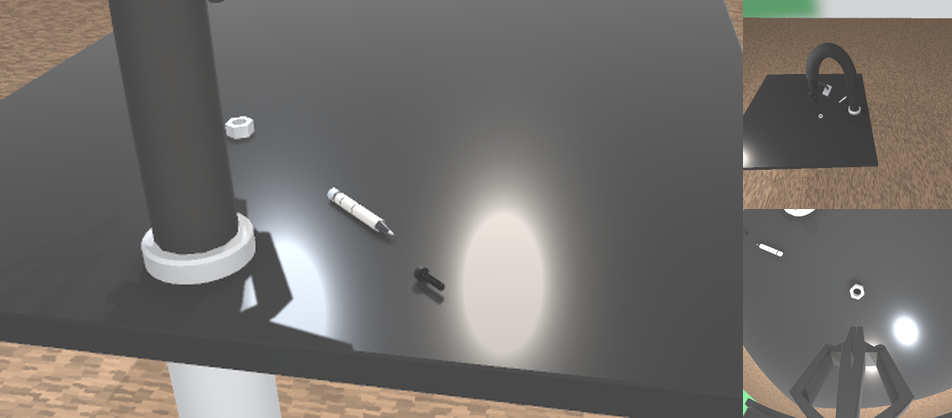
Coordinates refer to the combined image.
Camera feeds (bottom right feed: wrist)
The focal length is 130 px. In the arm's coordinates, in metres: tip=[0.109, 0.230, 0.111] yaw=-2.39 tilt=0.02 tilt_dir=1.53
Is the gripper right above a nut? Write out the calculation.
Nut: pixel (855, 295)
Where the gripper would land: (861, 296)
Offset right in the image ≈ -0.012 m
Offset up in the image ≈ 0.000 m
Image right, in the arm's axes = (cos(yaw), sin(yaw)) = (cos(-2.39), sin(-2.39)) = (-0.731, -0.683)
Image up, in the arm's axes = (-sin(yaw), cos(yaw)) = (0.683, -0.731)
Move = offset right × image right + offset up × image up = -0.012 × (-0.731, -0.683) + 0.000 × (0.683, -0.731) = (0.009, 0.008) m
Goal = tip + move = (0.109, 0.230) + (0.009, 0.008) = (0.118, 0.238) m
Length of the move = √(0.009² + 0.008²) = 0.012 m
Lined up (within 0.02 m)? 0.012 < 0.02, so yes
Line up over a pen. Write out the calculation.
Pen: pixel (770, 249)
Where the gripper would land: (861, 296)
Offset right in the image ≈ -0.202 m
Offset up in the image ≈ 0.119 m
Image right, in the arm's axes = (cos(yaw), sin(yaw)) = (cos(-2.39), sin(-2.39)) = (-0.731, -0.683)
Image up, in the arm's axes = (-sin(yaw), cos(yaw)) = (0.683, -0.731)
Move = offset right × image right + offset up × image up = -0.202 × (-0.731, -0.683) + 0.119 × (0.683, -0.731) = (0.229, 0.051) m
Goal = tip + move = (0.109, 0.230) + (0.229, 0.051) = (0.338, 0.281) m
Length of the move = √(0.229² + 0.051²) = 0.235 m
Lined up before moving (within 0.02 m)? 0.235 ≥ 0.02, so no
